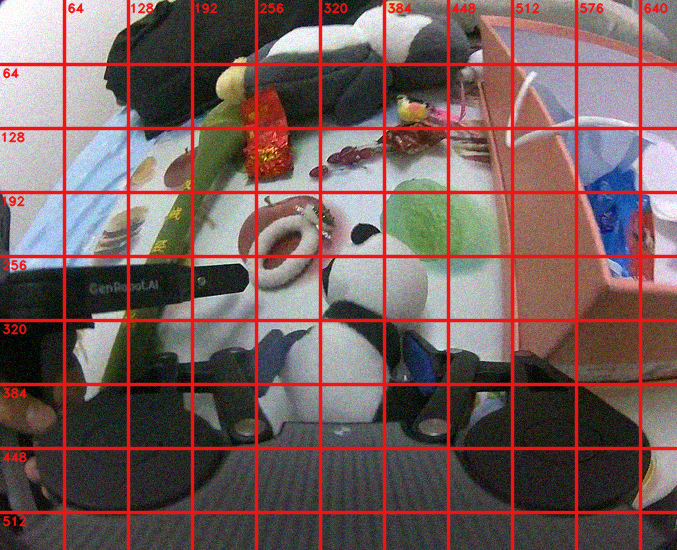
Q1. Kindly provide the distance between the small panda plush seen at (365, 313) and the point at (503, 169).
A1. Approx. 16.4 cm.

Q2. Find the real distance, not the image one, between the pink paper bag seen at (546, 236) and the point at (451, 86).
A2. Approx. 34.0 cm.

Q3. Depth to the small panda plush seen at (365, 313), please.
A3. Approx. 12.4 cm.

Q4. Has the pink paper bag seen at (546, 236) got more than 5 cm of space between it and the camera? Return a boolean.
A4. True

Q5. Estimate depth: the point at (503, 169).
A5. Approx. 20.7 cm.

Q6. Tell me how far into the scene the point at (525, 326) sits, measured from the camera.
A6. Approx. 13.0 cm.

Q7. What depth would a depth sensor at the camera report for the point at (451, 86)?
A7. Approx. 35.9 cm.

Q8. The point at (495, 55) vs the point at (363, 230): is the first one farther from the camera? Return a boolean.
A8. True

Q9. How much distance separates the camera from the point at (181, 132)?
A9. Approx. 44.8 cm.

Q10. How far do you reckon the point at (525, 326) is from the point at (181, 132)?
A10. Approx. 54.2 cm.

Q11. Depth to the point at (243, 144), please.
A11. Approx. 32.8 cm.

